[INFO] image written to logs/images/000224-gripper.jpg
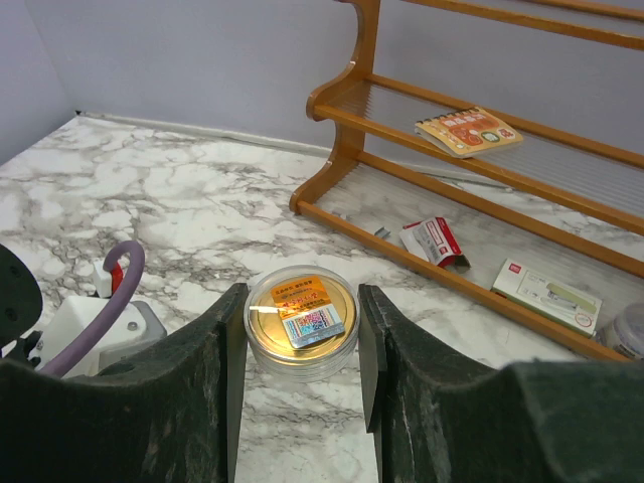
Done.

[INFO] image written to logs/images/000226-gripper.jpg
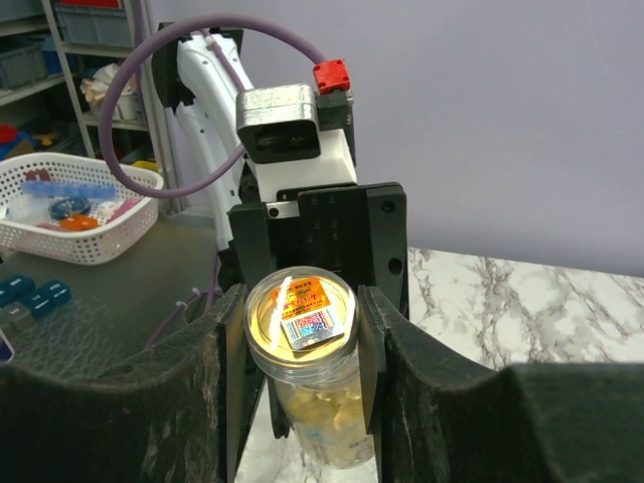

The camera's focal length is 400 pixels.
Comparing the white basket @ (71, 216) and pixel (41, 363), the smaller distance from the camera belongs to pixel (41, 363).
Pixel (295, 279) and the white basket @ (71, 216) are 781 mm apart.
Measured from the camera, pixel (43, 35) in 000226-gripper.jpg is 2111 mm away.
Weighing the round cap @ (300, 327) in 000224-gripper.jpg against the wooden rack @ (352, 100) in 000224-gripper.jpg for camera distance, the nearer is the round cap.
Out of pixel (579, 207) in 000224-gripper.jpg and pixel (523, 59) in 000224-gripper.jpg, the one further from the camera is pixel (523, 59) in 000224-gripper.jpg.
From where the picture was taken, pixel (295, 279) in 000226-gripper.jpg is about 143 mm away.
